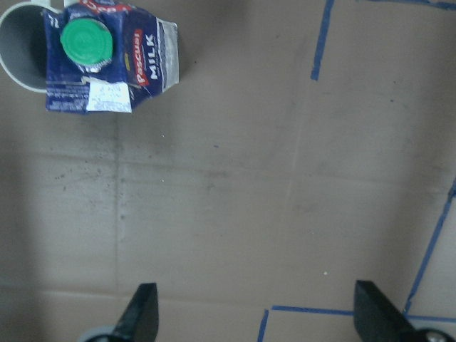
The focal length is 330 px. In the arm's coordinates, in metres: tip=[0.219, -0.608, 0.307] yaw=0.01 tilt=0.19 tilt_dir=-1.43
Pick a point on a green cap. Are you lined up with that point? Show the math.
Green cap: pixel (86, 39)
Where the gripper would land: (234, 152)
Offset right in the picture ≈ -0.104 m
Offset up in the picture ≈ 0.126 m
Picture right, in the arm's axes = (cos(yaw), sin(yaw)) = (cos(0.01), sin(0.01)) = (1.000, 0.010)
Picture up, in the arm's axes = (-sin(yaw), cos(yaw)) = (-0.010, 1.000)
Move = offset right × picture right + offset up × picture up = -0.104 × (1.000, 0.010) + 0.126 × (-0.010, 1.000) = (-0.105, 0.125) m
New position = tip + move = (0.219, -0.608) + (-0.105, 0.125) = (0.114, -0.483) m
Distance to move = √((-0.105)² + 0.125²) = 0.163 m
Lined up (within 0.02 m)? 0.163 ≥ 0.02, so no
